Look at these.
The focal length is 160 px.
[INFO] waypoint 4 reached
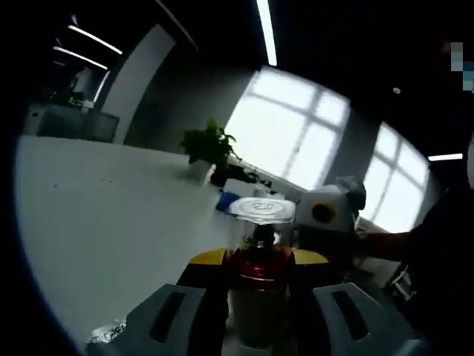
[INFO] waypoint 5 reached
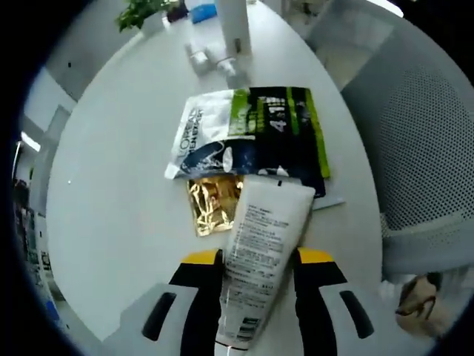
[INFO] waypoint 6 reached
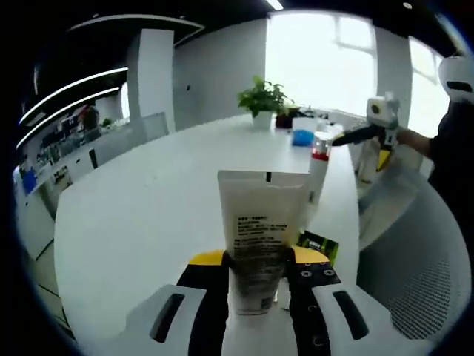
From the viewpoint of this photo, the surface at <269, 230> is 0.09 m away.
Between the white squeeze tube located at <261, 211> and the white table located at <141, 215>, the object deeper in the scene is the white table.
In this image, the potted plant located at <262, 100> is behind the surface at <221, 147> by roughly 0.22 m.
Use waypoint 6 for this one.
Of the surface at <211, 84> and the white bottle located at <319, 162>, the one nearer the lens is the white bottle located at <319, 162>.
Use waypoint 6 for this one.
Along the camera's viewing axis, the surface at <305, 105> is 2.04 m out.
